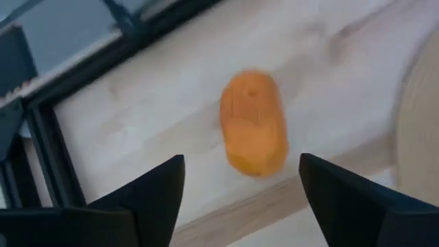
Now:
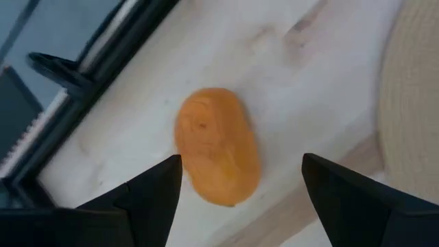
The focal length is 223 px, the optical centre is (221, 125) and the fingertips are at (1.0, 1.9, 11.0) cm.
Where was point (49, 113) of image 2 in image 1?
[93, 48]
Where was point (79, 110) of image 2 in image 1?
[125, 52]
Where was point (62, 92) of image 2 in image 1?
[115, 33]
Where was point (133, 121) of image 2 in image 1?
[173, 76]
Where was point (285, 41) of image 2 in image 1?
[329, 41]
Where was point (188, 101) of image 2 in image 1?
[241, 75]
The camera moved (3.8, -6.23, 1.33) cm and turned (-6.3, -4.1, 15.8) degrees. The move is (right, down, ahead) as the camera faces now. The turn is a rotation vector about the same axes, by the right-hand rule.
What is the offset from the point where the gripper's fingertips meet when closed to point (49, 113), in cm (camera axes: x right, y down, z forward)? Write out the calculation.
Same point in image 1: (93, 48)
Lens distortion: small
Corrected for the turn = (93, 48) rotated by (6.3, 4.1, -15.8) degrees = (90, 60)
Parallax in y = 60 − 113 = -53 px
Pixels from centre = 60 − 125 = -65 px
Depth = (focal length × move down − pixels from centre × move ahead) ÷ parallax = (223 × (-6.23) − (-65) × 1.33) ÷ (-53) = (-1389.29 − (-86.45)) ÷ (-53) = -1302.84 ÷ (-53) = 24.6 cm
Right of the camera ≈ -19.3 cm
Down from the camera ≈ -1.4 cm
From the fingertips = (right, down, depth) − fingertips = (-19.3, -1.4, 24.6) − (1.0, 1.9, 11.0) = (-20.3, -3.3, 13.6) cm
Between the fingers? no
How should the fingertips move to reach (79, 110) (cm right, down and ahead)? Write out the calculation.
Same point in image 1: (125, 52)
Lens distortion: small
Corrected for the turn = (125, 52) rotated by (6.3, 4.1, -15.8) degrees = (121, 54)
Parallax in y = 54 − 110 = -56 px
Pixels from centre = 54 − 125 = -71 px
Depth = (focal length × move down − pixels from centre × move ahead) ÷ parallax = (223 × (-6.23) − (-71) × 1.33) ÷ (-56) = (-1389.29 − (-94.43)) ÷ (-56) = -1294.86 ÷ (-56) = 23.1 cm
Right of the camera = (x − centre x) × depth ÷ focal length = (79 − 221) × 23.1 ÷ 223 = -14.7 cm
Down from the camera = (y − centre y) × depth ÷ focal length = (110 − 125) × 23.1 ÷ 223 = -1.6 cm
From the fingertips = (right, down, depth) − fingertips = (-14.7, -1.6, 23.1) − (1.0, 1.9, 11.0) = (-15.7, -3.5, 12.1) cm
Between the fingers? no
